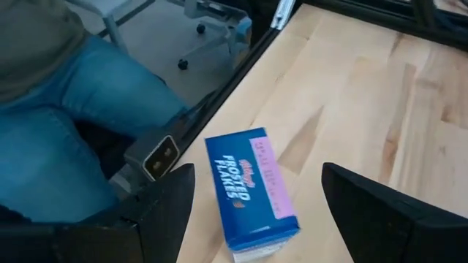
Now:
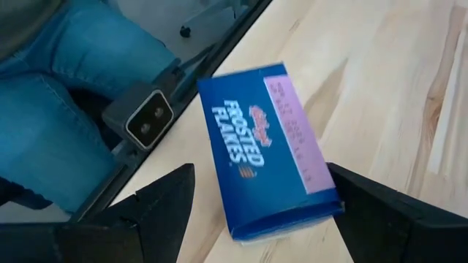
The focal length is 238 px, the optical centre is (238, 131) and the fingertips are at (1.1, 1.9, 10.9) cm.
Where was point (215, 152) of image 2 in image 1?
[217, 190]
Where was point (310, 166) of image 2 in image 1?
[279, 200]
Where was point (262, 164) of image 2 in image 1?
[248, 199]
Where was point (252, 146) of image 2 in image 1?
[242, 187]
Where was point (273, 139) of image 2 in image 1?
[256, 182]
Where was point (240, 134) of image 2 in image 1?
[234, 178]
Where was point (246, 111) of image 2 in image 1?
[238, 163]
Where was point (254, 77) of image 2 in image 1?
[243, 137]
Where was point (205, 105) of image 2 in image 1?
[210, 158]
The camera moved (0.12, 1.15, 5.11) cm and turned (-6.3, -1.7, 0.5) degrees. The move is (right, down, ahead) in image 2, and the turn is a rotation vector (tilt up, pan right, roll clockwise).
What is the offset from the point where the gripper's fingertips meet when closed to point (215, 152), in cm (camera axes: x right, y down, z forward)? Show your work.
In image 1: (217, 190)
Lens distortion: small
Corrected for the turn = (217, 190) rotated by (6.3, 1.7, -0.5) degrees = (225, 163)
Parallax in y = 163 - 152 = 11 px
Pixels from centre = 163 - 131 = 32 px
Depth = (focal length · move down - pixels from centre · move ahead) / parallax = (238 · 1.15 - 32 · 5.11) / 11 = (273.7 - 163.52) / 11 = 110.18 / 11 = 10.0 cm
Right of the camera = (x - centre x) · depth / focal length = (215 - 238) · 10.0 / 238 = -1.0 cm
Down from the camera = (y - centre y) · depth / focal length = (152 - 131) · 10.0 / 238 = 0.9 cm
Offset = (right, down, depth) - fingertips = (-1.0, 0.9, 10.0) - (1.1, 1.9, 10.9) = (-2.1, -1.0, -0.9) cm
Would the fingertips close on that exact spot? maybe
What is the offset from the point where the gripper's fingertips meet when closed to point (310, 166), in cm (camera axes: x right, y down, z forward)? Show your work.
In image 1: (279, 200)
Lens distortion: small
Corrected for the turn = (279, 200) rotated by (6.3, 1.7, -0.5) degrees = (286, 172)
Parallax in x = 286 - 310 = -24 px
Pixels from centre = 286 - 238 = 48 px
Depth = (focal length · move right - pixels from centre · move ahead) / parallax = (238 · 0.12 - 48 · 5.11) / (-24) = (28.56 - 245.28) / (-24) = -216.72 / (-24) = 9.0 cm
Right of the camera = (x - centre x) · depth / focal length = (310 - 238) · 9.0 / 238 = 2.7 cm
Down from the camera = (y - centre y) · depth / focal length = (166 - 131) · 9.0 / 238 = 1.3 cm
Offset = (right, down, depth) - fingertips = (2.7, 1.3, 9.0) - (1.1, 1.9, 10.9) = (1.6, -0.6, -1.9) cm
Would the fingertips close on that exact spot? maybe
